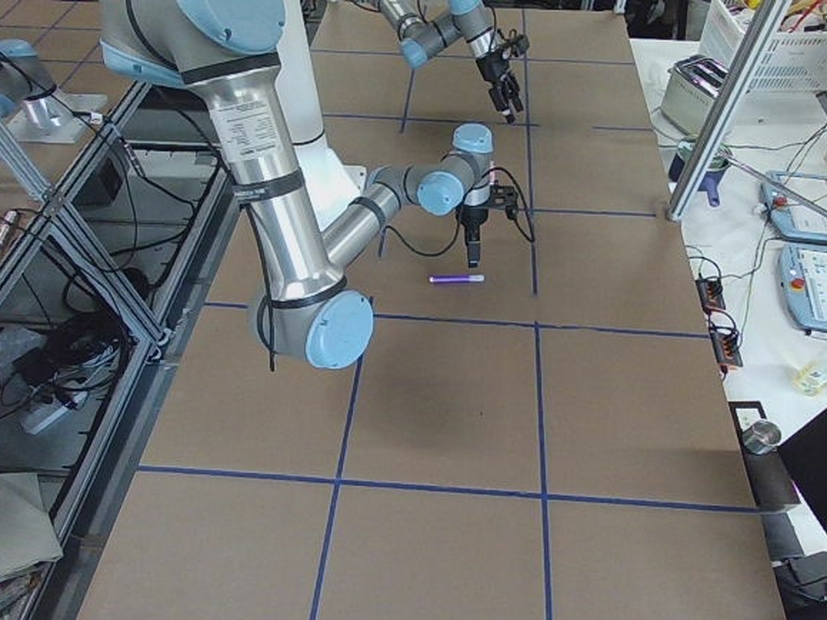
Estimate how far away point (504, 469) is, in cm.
103.6
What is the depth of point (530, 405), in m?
1.119
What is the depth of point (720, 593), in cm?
91.2
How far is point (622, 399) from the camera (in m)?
1.134
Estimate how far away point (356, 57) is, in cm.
194.1
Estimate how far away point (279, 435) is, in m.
1.079
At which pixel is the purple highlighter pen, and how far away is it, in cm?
(479, 277), 131.5 cm
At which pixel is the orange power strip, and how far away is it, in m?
(712, 293), 1.379 m
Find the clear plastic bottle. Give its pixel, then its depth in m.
(813, 379), 1.212 m
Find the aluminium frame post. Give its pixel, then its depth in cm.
(736, 97), 113.6 cm
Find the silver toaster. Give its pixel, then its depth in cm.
(693, 85), 174.4 cm
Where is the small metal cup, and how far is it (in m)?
(763, 437), 1.089 m
